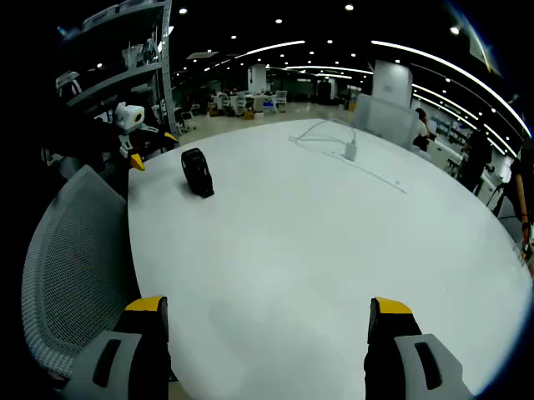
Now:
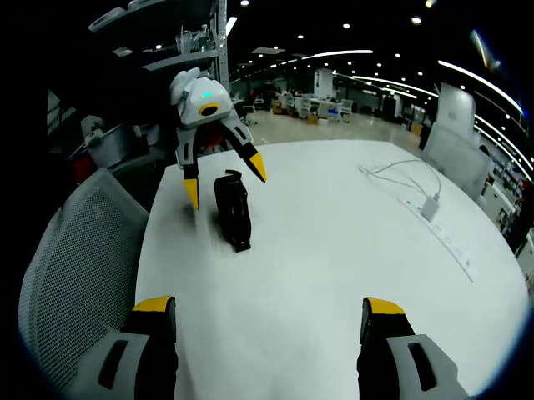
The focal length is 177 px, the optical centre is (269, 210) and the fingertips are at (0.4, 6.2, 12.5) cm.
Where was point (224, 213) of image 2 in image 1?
[192, 172]
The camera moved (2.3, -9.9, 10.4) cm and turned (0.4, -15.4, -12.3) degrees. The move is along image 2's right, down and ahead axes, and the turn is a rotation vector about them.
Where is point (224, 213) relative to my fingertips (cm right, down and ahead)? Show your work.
Match in image 1: (192, 172)
Lens distortion: too large to triangulate
Estimated depth ≈ 25.9 cm
Right of the camera = (x - centre x) * depth / focal length = (224 - 269) * 25.9 / 177 = -6.6 cm
Down from the camera = (y - centre y) * depth / focal length = (213 - 210) * 25.9 / 177 = 0.4 cm
From the fingertips = (right, down, depth) - fingertips = (-6.6, 0.4, 25.9) - (0.4, 6.2, 12.5) = (-7.0, -5.8, 13.4) cm
Would closing now pinch that exact spot? no
